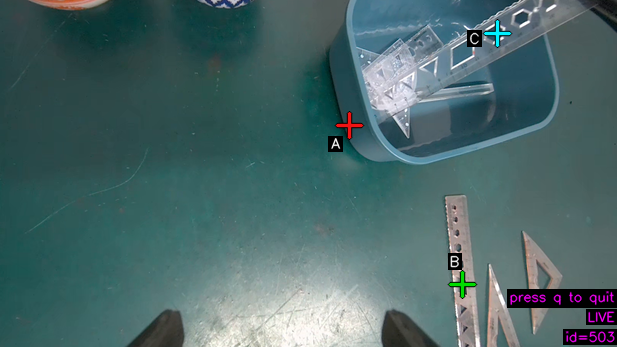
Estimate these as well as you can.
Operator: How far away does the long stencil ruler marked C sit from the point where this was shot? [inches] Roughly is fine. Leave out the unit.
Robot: 8
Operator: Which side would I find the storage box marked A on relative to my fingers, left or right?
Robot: right
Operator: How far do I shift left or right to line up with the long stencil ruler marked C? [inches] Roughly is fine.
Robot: right by 7
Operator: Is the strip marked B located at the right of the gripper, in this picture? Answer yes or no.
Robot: Yes
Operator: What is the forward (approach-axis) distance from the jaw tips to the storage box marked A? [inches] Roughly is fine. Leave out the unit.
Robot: 8
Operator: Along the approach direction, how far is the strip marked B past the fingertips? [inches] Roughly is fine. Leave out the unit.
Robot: 6
